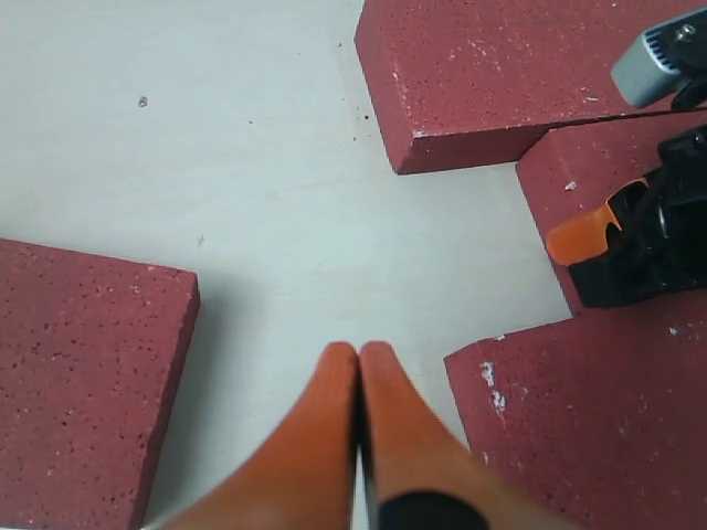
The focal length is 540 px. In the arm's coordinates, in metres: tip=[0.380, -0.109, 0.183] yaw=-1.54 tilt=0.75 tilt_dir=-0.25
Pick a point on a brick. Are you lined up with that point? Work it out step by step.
Brick: pixel (96, 328)
Spot straight below the gripper: (263, 419)
Gap right in the picture ≈ -0.084 m
Gap up in the picture ≈ 0.038 m
Picture right, in the arm's axes = (cos(yaw), sin(yaw)) = (cos(-1.54), sin(-1.54)) = (0.031, -1.000)
Picture up, in the arm's axes = (-sin(yaw), cos(yaw)) = (1.000, 0.031)
Move = gap right * picture right + gap up * picture up = -0.084 * (0.031, -1.000) + 0.038 * (1.000, 0.031) = (0.035, 0.085) m
Goal = tip + move = (0.380, -0.109) + (0.035, 0.085) = (0.415, -0.024) m
Length of the move = sqrt(0.035^2 + 0.085^2) = 0.092 m
Lined up (within 0.02 m)? 0.092 >= 0.02, so no
